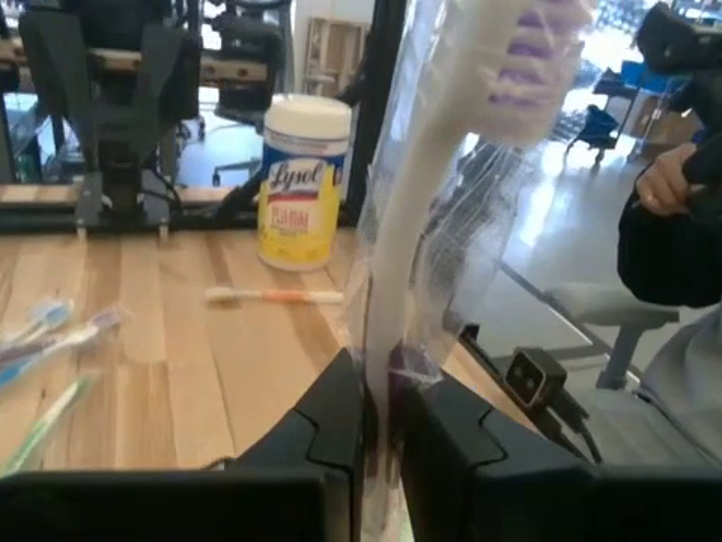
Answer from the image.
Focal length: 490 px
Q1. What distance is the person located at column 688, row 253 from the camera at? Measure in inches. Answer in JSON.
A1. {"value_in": 28.0}

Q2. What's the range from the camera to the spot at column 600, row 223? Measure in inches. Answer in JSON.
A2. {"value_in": 149.3}

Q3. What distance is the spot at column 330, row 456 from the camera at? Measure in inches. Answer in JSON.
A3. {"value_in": 2.4}

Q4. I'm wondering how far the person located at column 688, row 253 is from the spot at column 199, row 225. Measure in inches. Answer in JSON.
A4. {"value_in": 27.9}

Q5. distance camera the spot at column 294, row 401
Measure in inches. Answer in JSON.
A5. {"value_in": 17.4}

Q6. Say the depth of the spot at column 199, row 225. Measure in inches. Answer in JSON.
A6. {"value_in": 28.3}

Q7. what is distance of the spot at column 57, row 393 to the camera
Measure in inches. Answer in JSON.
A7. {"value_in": 15.7}

